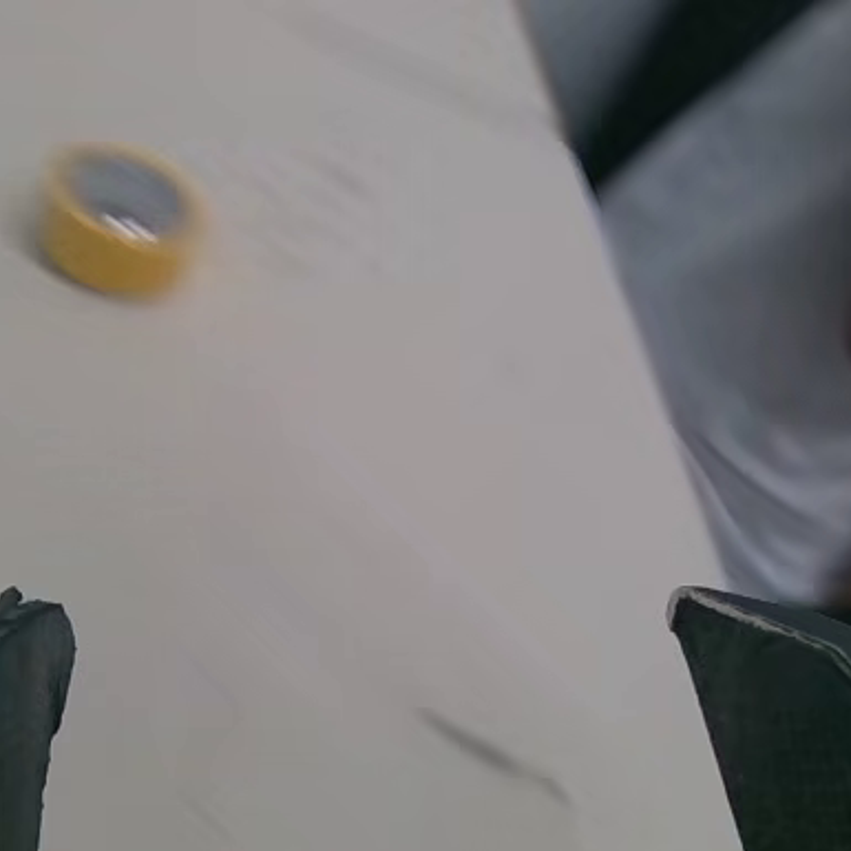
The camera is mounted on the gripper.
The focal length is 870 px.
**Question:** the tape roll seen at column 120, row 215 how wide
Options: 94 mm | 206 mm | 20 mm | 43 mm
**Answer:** 43 mm

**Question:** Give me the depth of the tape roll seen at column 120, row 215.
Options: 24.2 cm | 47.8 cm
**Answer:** 24.2 cm

